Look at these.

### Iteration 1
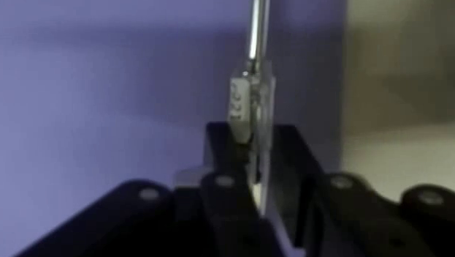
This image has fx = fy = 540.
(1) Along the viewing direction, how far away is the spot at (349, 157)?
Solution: 0.211 m

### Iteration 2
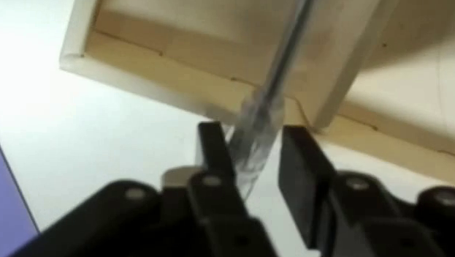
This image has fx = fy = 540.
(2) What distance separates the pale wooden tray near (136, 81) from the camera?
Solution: 0.185 m

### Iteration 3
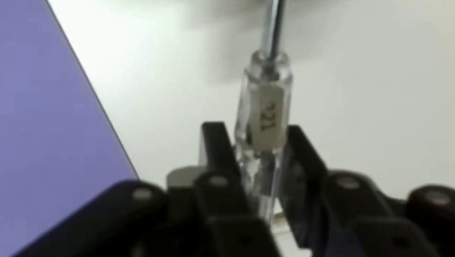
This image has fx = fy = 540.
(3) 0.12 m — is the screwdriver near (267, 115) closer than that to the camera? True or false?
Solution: false
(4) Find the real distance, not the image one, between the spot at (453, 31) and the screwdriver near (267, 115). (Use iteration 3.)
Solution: 0.141 m

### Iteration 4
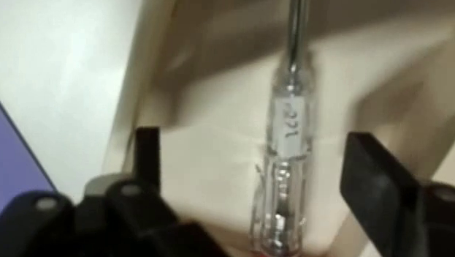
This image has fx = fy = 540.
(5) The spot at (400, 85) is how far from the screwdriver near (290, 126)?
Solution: 0.037 m
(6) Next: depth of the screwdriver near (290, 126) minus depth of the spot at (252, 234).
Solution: -0.028 m
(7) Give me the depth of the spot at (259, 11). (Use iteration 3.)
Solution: 0.241 m
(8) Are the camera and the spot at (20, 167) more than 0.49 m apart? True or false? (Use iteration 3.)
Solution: false
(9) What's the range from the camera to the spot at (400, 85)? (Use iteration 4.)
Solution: 0.179 m
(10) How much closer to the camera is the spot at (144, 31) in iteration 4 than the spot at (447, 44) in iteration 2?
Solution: 0.036 m
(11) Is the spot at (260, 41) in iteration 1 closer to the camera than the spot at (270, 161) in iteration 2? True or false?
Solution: true
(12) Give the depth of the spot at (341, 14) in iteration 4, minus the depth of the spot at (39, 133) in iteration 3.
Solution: -0.085 m
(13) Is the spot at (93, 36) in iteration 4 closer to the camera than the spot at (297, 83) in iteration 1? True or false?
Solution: true
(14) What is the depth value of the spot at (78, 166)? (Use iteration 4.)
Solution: 0.202 m
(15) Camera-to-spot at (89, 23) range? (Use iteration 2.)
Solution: 0.183 m
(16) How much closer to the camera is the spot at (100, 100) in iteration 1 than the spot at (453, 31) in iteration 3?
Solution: 0.066 m
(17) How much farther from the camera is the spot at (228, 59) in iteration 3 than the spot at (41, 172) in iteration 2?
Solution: 0.036 m
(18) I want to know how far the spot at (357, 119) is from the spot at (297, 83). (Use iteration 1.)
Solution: 0.027 m
